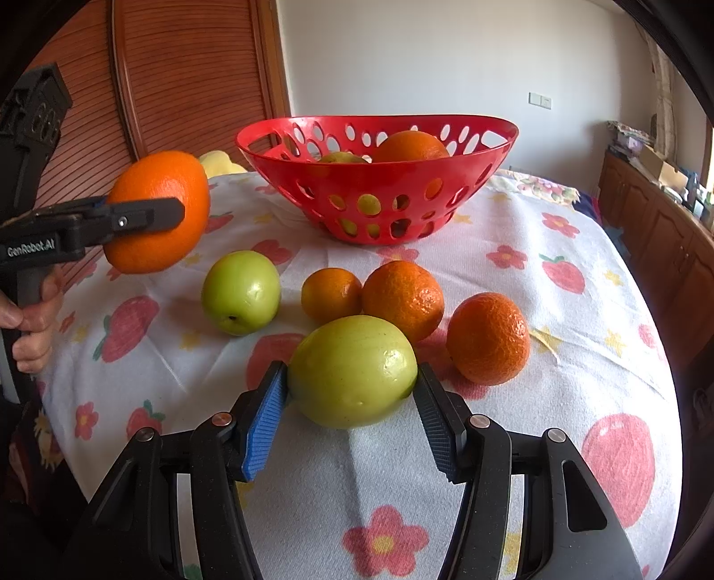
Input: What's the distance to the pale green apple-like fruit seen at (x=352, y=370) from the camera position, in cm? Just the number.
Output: 9.8
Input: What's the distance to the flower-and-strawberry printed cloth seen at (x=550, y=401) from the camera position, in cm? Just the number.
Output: 11.3
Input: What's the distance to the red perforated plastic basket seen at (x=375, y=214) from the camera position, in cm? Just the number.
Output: 17.7
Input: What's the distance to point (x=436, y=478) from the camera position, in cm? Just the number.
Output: 9.8
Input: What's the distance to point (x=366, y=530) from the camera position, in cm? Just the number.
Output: 8.3
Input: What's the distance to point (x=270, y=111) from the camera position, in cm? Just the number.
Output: 107.1
